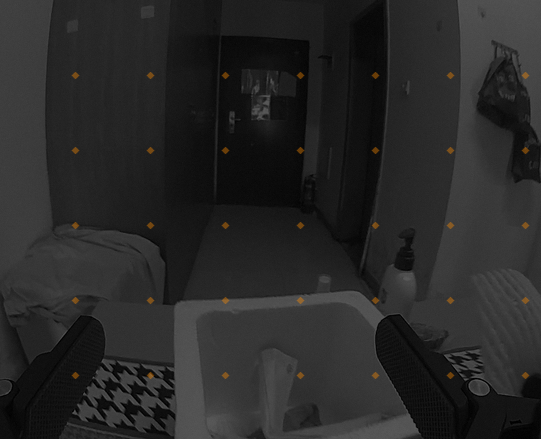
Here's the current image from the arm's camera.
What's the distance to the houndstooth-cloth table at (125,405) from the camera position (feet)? 1.1 feet.
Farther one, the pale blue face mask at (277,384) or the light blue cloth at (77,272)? The light blue cloth.
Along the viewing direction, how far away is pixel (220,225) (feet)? 10.8 feet.
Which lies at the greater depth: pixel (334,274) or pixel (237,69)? Pixel (237,69).
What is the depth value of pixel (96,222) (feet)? 4.5 feet.
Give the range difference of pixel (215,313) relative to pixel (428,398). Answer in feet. 0.6 feet.
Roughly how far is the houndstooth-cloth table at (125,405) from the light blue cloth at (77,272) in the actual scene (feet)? 3.0 feet.
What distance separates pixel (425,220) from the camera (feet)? 5.2 feet.
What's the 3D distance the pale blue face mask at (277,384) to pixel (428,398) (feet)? 0.7 feet.
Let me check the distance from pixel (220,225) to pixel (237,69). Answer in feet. 6.0 feet.
